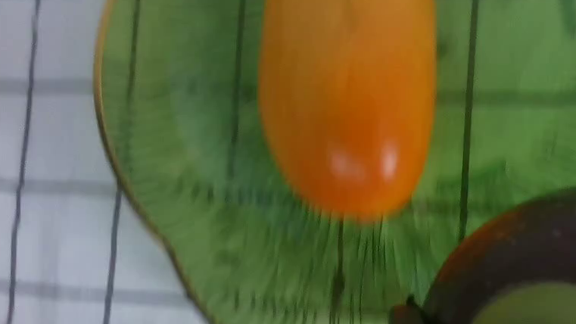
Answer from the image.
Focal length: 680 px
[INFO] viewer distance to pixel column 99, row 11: 30.5 centimeters
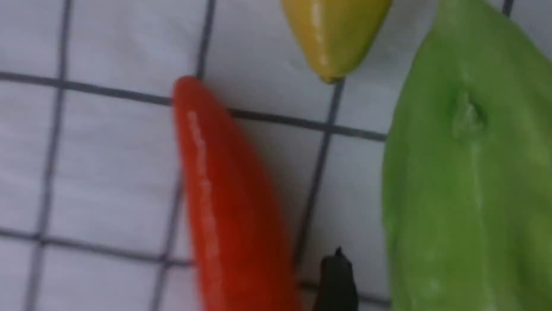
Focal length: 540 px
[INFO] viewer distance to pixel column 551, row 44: 15.0 centimeters
